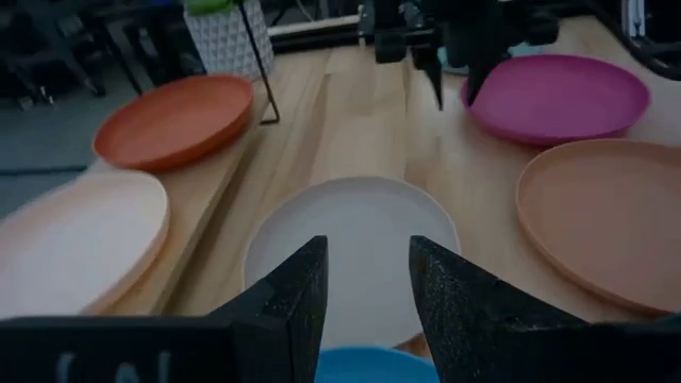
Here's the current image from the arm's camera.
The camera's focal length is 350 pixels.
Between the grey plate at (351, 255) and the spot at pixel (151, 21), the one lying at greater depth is the spot at pixel (151, 21).
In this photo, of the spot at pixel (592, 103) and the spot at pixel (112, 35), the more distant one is the spot at pixel (112, 35).
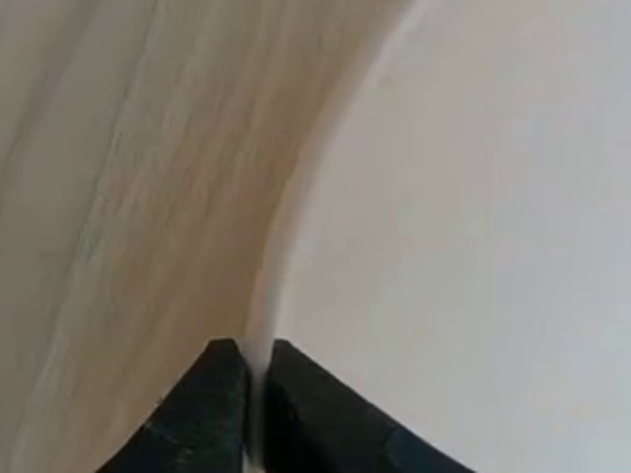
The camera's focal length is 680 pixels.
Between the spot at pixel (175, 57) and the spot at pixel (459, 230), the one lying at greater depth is the spot at pixel (175, 57).
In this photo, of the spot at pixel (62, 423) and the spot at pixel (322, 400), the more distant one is the spot at pixel (62, 423).
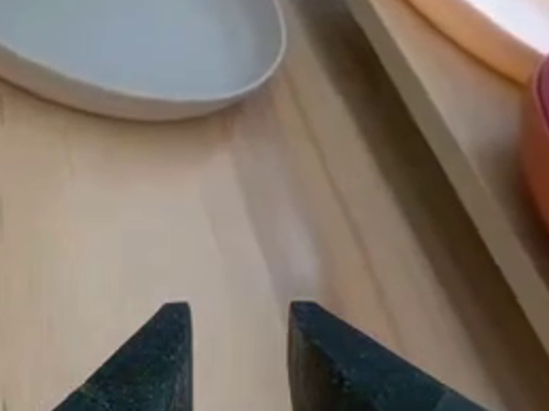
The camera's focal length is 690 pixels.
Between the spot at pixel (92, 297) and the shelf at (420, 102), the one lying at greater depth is the shelf at (420, 102).
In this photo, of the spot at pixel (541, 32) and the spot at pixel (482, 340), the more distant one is the spot at pixel (541, 32).
